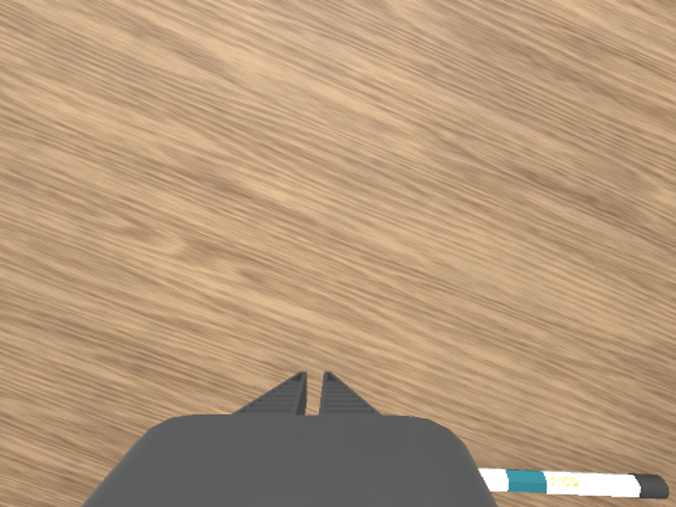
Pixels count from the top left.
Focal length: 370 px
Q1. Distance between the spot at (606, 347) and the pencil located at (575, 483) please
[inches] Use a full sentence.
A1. The actual distance between the spot at (606, 347) and the pencil located at (575, 483) is close to 2.6 in.

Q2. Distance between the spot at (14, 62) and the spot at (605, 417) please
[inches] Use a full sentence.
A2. The actual distance between the spot at (14, 62) and the spot at (605, 417) is close to 12.6 in.

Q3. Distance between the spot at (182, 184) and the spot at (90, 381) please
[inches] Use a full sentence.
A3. The actual distance between the spot at (182, 184) and the spot at (90, 381) is close to 4.1 in.

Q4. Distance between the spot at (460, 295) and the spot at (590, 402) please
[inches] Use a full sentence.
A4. The actual distance between the spot at (460, 295) and the spot at (590, 402) is close to 3.4 in.

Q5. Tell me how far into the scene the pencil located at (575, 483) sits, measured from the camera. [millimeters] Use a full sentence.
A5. The pencil located at (575, 483) has a depth from the camera of 176 mm.

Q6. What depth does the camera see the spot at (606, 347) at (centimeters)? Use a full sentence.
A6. The spot at (606, 347) sits 17.8 cm from the camera.

